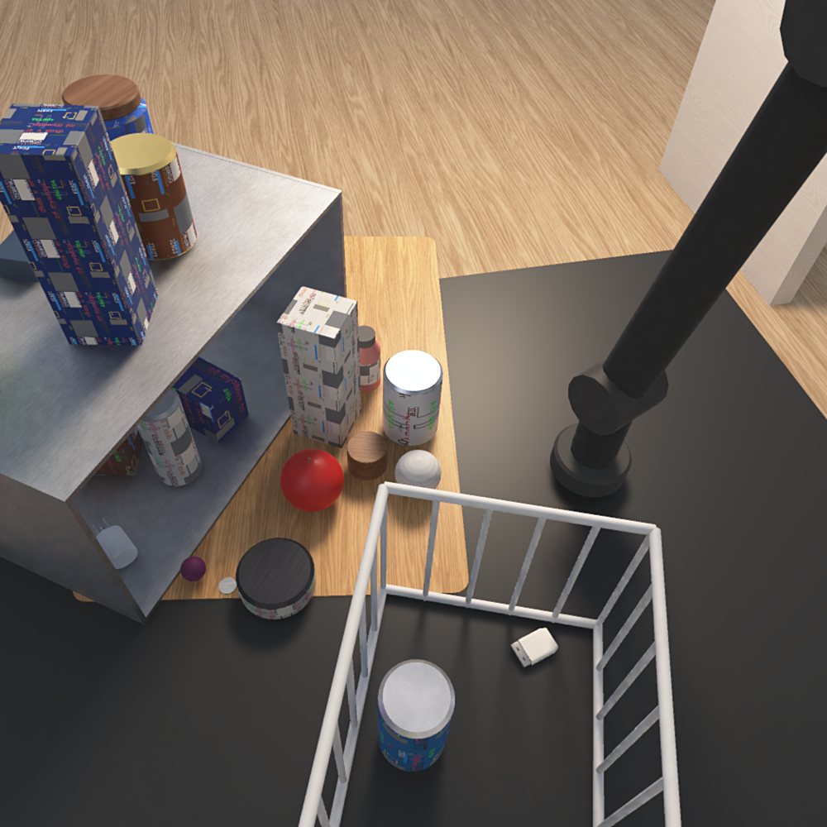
camera to point (566, 622) distance pls
In m, please. Just the number.
Answer:
0.762
Which one is closer up, point (807, 12) or point (74, 311)?
Answer:
point (807, 12)
farther from camera: point (170, 494) or point (714, 252)?
Answer:
point (170, 494)
Tell me whether point (304, 337) is closer to the camera than point (734, 378).
Answer:
Yes
distance from camera to the can at (170, 442), in m? Just the number.
Answer:
0.790
Tell me how far into the scene the coin at (227, 585) sits, measured from the camera. In m, please. Just the number.
Answer:
0.782
